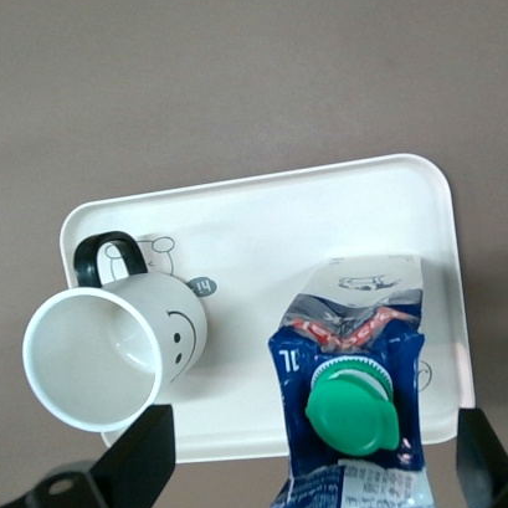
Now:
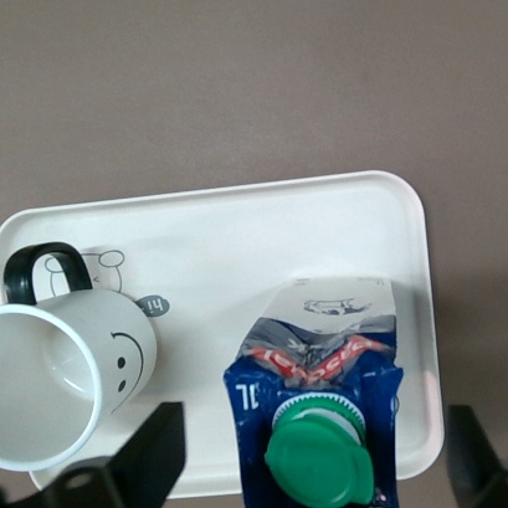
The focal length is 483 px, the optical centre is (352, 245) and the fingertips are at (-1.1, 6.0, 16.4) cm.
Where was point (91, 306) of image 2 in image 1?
[148, 288]
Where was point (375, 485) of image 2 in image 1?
[401, 434]
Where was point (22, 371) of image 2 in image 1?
[92, 347]
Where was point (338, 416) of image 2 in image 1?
[368, 376]
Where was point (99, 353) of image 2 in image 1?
[158, 329]
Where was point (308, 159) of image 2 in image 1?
[339, 145]
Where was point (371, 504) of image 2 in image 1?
[398, 451]
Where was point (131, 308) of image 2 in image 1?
[182, 289]
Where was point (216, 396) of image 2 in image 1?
[262, 368]
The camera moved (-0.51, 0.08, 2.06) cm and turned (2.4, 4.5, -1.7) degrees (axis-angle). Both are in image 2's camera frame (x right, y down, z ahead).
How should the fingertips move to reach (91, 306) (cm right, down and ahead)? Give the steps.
In image 1: (148, 288)
Lens distortion: small
With the camera's turn undone = (148, 288) rotated by (-2.4, -4.5, 1.7) degrees = (99, 304)
Parallax in x = 99 - 91 = 8 px, too small to triangulate
Estimated depth ~ 30.3 cm
Right of the camera = (x - centre x) * depth / focal length = (91 - 352) * 30.3 / 483 = -16.4 cm
Down from the camera = (y - centre y) * depth / focal length = (306 - 245) * 30.3 / 483 = 3.8 cm
From the fingertips = (right, down, depth) - fingertips = (-16.4, 3.8, 30.3) - (-1.1, 6.0, 16.4) = (-15.3, -2.2, 13.9) cm
If I closed now, would that point be between the fingertips? no
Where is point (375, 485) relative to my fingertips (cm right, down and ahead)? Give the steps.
In image 1: (401, 434)
Lens distortion: small
With the camera's turn undone = (401, 434) rotated by (-2.4, -4.5, 1.7) degrees = (357, 458)
Parallax in y = 458 - 485 = -27 px
Pixels from centre = 458 - 245 = 213 px
Depth = (focal length * move down - pixels from centre * move ahead) / parallax = (483 * 0.08 - 213 * 2.06) / (-27) = (38.64 - 438.78) / (-27) = -400.14 / (-27) = 14.8 cm
Right of the camera = (x - centre x) * depth / focal length = (375 - 352) * 14.8 / 483 = 0.7 cm
Down from the camera = (y - centre y) * depth / focal length = (485 - 245) * 14.8 / 483 = 7.4 cm
From the fingertips = (right, down, depth) - fingertips = (0.7, 7.4, 14.8) - (-1.1, 6.0, 16.4) = (1.8, 1.4, -1.6) cm
If I closed now, would that point be between the fingertips? maybe
